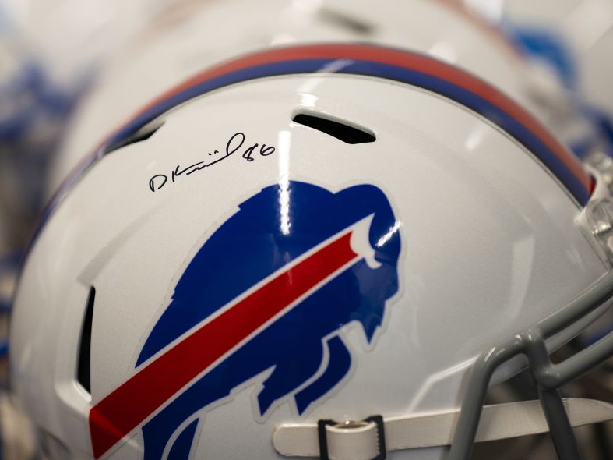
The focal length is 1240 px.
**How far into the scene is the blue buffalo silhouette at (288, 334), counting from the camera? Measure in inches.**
Around 19.1 in.

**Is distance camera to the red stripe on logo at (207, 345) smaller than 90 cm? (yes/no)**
Yes.

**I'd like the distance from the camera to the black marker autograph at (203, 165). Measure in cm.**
Looks like 51.5 cm.

